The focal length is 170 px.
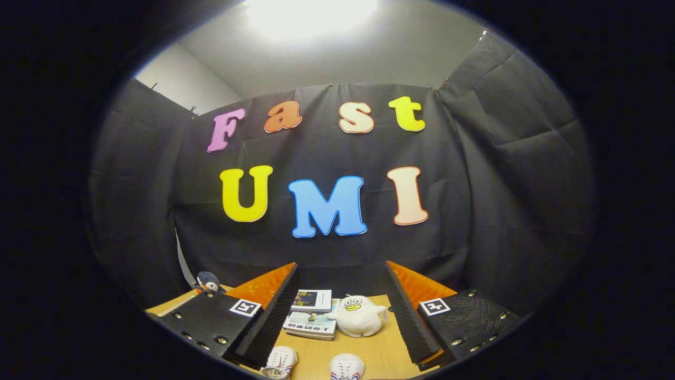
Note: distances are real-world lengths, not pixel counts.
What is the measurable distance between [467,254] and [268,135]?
50.39 inches

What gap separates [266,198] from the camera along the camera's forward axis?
0.833m

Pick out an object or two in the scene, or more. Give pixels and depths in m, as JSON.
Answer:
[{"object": "yellow beak", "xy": [352, 307], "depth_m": 0.433}, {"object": "small dark blue plush toy", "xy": [209, 282], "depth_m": 0.447}]

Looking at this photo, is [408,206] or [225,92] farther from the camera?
[225,92]

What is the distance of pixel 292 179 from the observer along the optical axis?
2.760ft

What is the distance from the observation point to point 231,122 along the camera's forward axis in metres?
0.935

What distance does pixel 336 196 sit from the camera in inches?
32.10

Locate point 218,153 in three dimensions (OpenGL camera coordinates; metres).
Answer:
(-0.832, 0.333, -0.901)

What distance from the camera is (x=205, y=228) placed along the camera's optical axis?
82.5 centimetres

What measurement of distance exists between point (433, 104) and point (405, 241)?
898mm

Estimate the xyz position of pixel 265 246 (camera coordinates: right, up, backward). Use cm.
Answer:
(-40.1, -29.5, -79.9)

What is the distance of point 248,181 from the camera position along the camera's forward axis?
85.5 centimetres

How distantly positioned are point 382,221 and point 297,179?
1.558 ft

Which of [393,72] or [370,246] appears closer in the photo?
[370,246]

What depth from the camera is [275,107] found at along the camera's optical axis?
92.7 cm

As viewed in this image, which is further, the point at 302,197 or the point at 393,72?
the point at 393,72

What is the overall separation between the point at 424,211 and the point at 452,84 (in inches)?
32.05

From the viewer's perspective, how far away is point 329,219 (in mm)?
801
